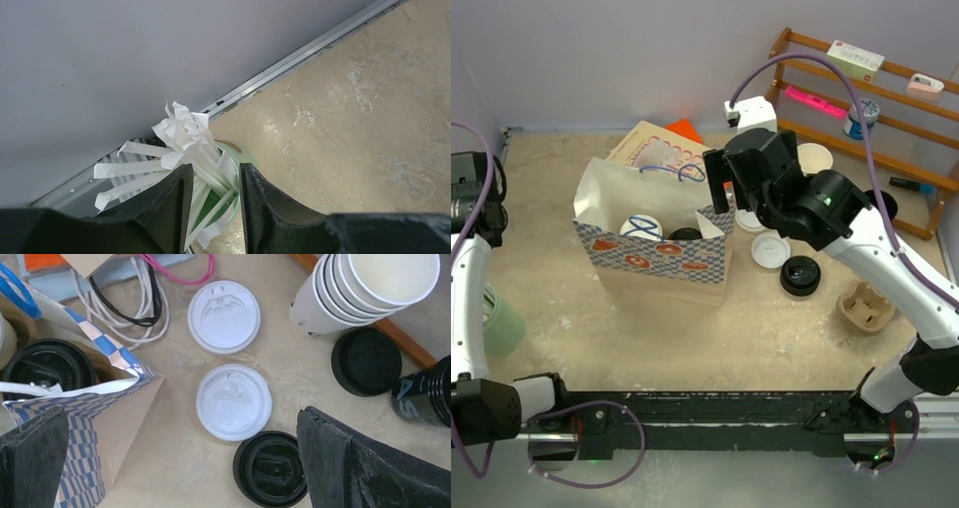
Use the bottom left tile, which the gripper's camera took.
| less depth (the black-lidded cup at (48, 366) vs the black lid at (270, 468)) | black-lidded cup |
| the black-lidded cup at (48, 366) width, estimated (millimetres) | 47 |
| the black lid at (270, 468)–the black-lidded cup at (48, 366) distance (millimetres) | 263 |
| the black-lidded cup at (48, 366) longest visible dimension (millimetres) | 72 |
